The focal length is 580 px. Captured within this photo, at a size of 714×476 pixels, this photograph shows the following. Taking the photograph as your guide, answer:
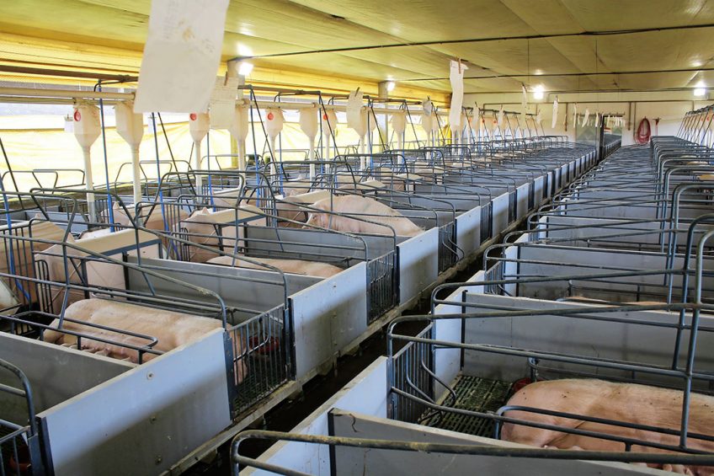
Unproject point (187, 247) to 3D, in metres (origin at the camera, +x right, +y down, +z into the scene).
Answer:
(-1.94, 0.11, 6.61)

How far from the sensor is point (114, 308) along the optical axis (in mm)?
4301

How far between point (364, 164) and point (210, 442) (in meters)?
10.1

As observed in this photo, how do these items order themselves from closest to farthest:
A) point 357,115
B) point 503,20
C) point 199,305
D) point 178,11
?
1. point 178,11
2. point 199,305
3. point 503,20
4. point 357,115

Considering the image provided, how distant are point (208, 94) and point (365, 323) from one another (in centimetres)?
355

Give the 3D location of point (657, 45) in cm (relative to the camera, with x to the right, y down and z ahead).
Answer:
(545, -349, 1048)

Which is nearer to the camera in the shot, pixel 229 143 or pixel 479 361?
pixel 479 361

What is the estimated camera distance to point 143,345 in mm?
3900

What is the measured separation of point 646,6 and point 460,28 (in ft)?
8.29

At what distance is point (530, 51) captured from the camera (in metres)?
11.6

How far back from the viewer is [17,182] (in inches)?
435

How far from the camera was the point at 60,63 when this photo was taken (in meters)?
9.61

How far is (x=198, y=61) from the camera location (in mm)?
1683

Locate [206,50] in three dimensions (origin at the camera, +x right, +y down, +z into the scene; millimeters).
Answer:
(-441, -548, 1692)

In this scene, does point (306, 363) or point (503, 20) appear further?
point (503, 20)

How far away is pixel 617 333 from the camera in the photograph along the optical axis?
12.0 feet

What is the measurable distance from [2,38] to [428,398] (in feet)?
25.1

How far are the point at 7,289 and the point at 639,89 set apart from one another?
970 inches

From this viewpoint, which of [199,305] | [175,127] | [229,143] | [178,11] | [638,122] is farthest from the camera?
[638,122]

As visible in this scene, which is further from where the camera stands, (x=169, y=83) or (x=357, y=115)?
(x=357, y=115)

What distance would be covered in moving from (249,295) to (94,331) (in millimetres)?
1202

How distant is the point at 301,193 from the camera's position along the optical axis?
943 centimetres

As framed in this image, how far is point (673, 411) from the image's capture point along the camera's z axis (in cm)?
280
